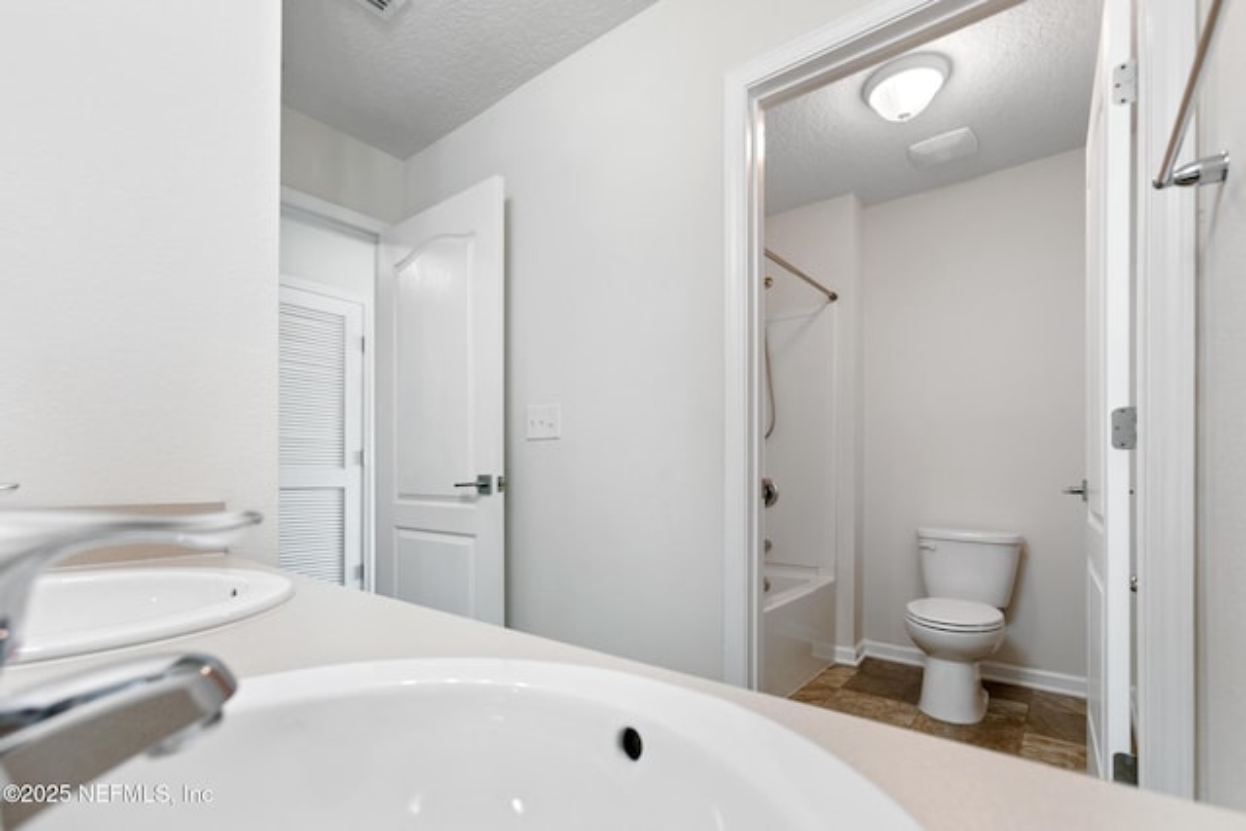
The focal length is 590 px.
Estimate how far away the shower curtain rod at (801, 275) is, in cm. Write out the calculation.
Edges: (763, 251), (837, 300)
Physical size ≈ 42.7 cm
Size in pixels = √((837 - 763)² + (300 - 251)²) = 89 px
Distance from the camera = focal length × physical size / size in pixels = 590 × 42.7 / 89 = 283.1 cm
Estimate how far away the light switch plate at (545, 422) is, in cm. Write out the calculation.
Edges: (542, 403), (542, 440)
Physical size ≈ 12.5 cm
Size in pixels = 440 - 403 = 37 px
Distance from the camera = focal length × physical size / size in pixels = 590 × 12.5 / 37 = 199.3 cm
